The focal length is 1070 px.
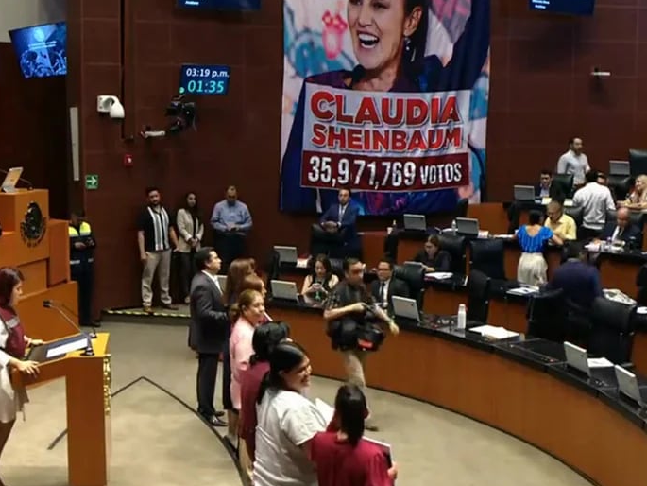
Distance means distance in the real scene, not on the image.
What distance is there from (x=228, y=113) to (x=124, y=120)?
1491 mm

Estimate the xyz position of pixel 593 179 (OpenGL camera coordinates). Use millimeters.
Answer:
(3469, 821, -14181)

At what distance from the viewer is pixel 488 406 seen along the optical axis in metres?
9.01

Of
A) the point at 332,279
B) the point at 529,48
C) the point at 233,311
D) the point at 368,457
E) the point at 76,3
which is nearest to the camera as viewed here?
the point at 368,457

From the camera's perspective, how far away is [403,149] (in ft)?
50.5

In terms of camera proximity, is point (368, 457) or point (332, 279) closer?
point (368, 457)

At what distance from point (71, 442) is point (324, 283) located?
4.85 meters

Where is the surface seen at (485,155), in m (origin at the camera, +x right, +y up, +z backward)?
(2.39, 1.29, -16.14)

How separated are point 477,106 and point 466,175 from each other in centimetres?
102

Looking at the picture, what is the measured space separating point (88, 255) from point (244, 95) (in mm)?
3229

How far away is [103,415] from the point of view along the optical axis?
6472 mm

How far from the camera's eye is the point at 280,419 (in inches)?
179

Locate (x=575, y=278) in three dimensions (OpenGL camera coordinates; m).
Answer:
(2.11, -0.30, -9.22)

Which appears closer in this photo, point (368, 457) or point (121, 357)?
point (368, 457)

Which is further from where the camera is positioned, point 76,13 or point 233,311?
point 76,13

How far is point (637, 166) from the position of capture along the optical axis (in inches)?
648

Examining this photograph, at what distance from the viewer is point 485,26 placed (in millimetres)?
15804

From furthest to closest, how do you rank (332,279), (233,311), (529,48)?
(529,48)
(332,279)
(233,311)

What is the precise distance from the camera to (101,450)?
253 inches

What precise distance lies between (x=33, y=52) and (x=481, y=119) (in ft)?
21.3

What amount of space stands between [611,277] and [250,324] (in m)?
6.25

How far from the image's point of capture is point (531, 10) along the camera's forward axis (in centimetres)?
1618

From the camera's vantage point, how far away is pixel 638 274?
10901 millimetres
